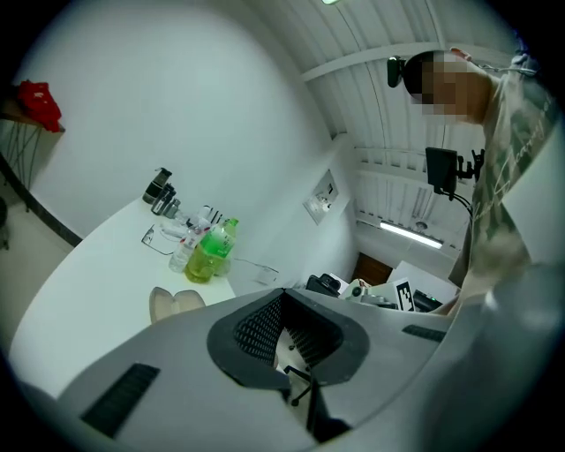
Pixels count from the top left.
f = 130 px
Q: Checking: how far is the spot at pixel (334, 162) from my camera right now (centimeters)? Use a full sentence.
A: Along the camera's viewing axis, the spot at pixel (334, 162) is 154.3 cm out.
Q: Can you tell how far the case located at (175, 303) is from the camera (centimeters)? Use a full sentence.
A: The case located at (175, 303) lies at roughly 27.4 cm from the camera.
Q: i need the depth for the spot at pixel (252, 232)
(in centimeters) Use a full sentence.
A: From where the picture was taken, the spot at pixel (252, 232) is about 139.6 cm away.
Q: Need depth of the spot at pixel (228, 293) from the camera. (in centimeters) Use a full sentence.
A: From the viewpoint of this photo, the spot at pixel (228, 293) is 54.2 cm away.
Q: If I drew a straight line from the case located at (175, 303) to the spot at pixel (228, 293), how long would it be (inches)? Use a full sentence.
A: A straight line from the case located at (175, 303) to the spot at pixel (228, 293) would be 11.4 in long.
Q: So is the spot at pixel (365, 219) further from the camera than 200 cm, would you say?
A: Yes
